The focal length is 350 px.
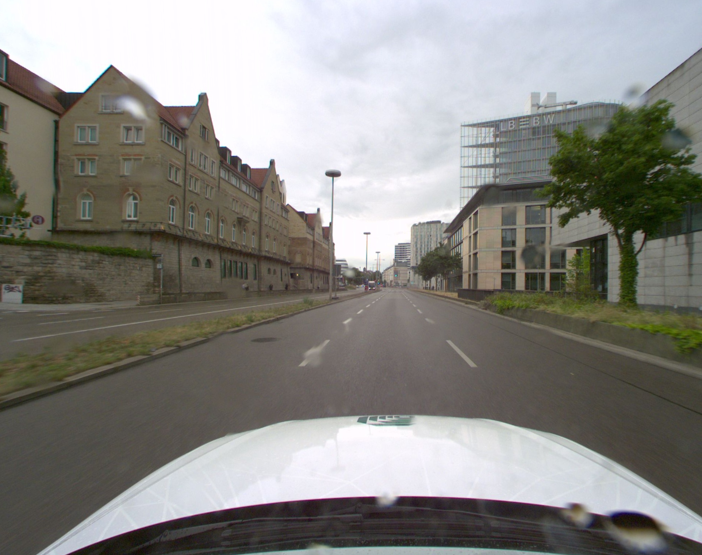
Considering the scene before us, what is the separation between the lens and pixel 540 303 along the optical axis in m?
14.6

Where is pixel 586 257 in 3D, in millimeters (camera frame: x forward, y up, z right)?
(35984, 2141, 25381)

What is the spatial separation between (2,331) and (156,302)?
568 inches

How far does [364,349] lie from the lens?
816 centimetres

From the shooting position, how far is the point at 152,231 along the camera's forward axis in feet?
107

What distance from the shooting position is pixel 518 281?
185ft

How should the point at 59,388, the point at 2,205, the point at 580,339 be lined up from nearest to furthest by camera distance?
1. the point at 59,388
2. the point at 580,339
3. the point at 2,205

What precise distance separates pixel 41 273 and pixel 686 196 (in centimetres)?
3341

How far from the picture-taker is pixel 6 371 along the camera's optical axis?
6.03 m

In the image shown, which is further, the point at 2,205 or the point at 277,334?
the point at 2,205

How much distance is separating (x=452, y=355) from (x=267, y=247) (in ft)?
179

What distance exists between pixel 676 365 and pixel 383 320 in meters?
10.2

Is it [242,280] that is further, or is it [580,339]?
[242,280]

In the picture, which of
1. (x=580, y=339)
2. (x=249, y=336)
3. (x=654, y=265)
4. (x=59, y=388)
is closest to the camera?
(x=59, y=388)

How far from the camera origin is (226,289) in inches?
1792

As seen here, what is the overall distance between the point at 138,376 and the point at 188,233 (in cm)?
3486

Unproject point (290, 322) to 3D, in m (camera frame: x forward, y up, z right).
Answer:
(14.33, -1.78, -2.32)

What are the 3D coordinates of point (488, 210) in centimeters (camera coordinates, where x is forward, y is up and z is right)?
(5887, 1134, 2387)

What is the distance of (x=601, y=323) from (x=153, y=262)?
112 ft

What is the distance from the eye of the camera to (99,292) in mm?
27129

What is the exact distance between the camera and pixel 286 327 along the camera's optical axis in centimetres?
1274

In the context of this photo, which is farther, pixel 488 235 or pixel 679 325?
pixel 488 235

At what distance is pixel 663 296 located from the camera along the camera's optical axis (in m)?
17.3
